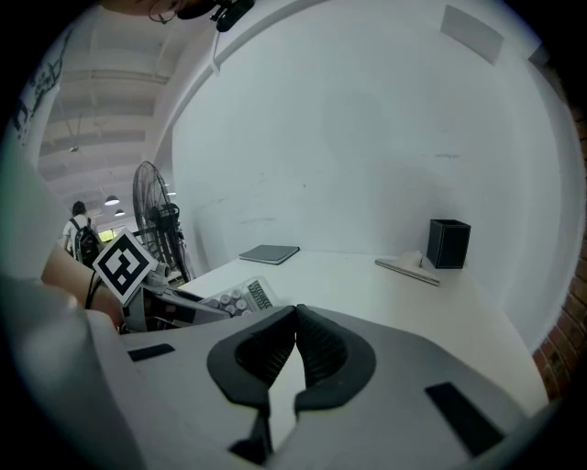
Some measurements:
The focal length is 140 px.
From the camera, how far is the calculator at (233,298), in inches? 7.7
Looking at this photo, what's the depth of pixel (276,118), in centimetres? 49.4
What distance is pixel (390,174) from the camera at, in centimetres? 35.9
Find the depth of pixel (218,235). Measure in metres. 0.925
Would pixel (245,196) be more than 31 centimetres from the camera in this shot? Yes
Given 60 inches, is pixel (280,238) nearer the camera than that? Yes
